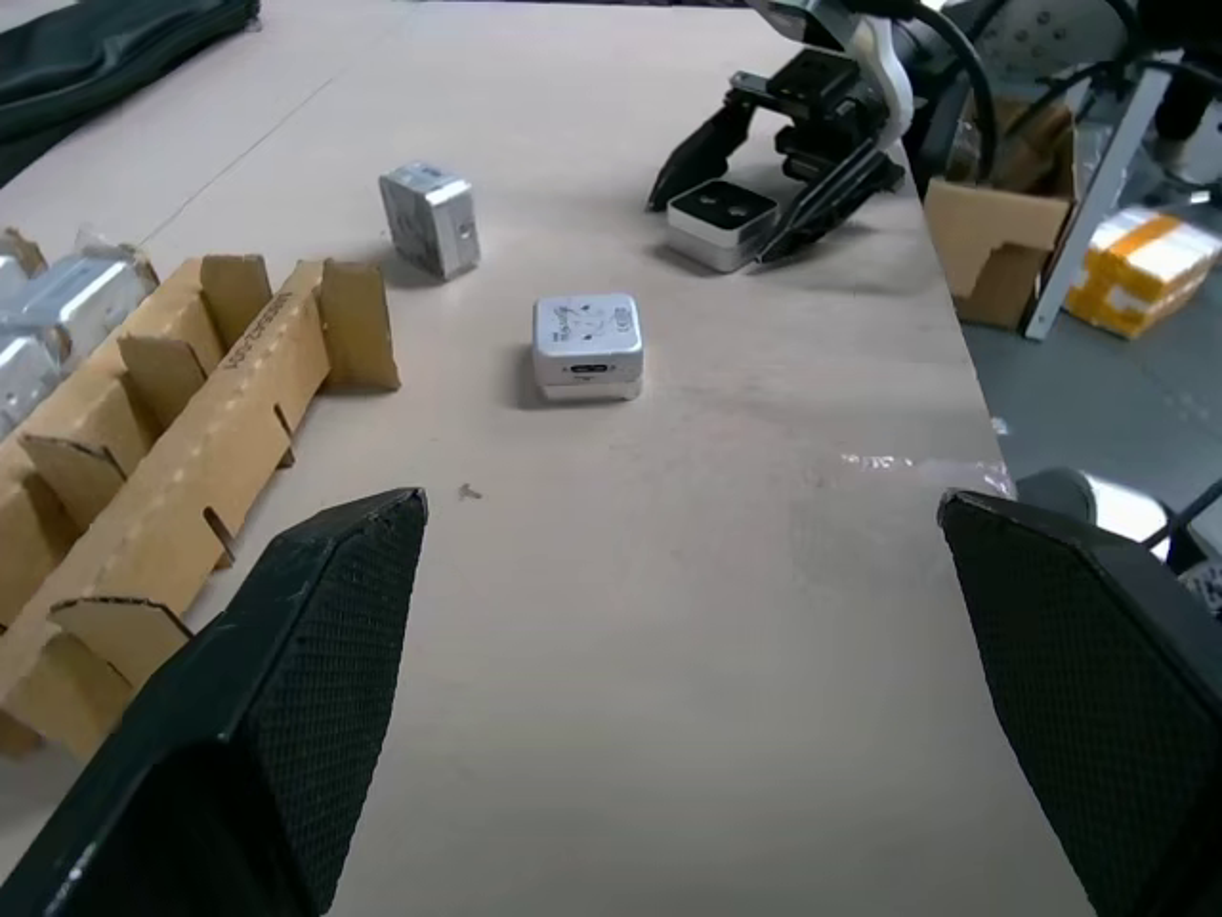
The picture puts the loose cameras at a depth of 10.5 inches.
To fit around the loose cameras, the fingers should spread 1.5 inches.
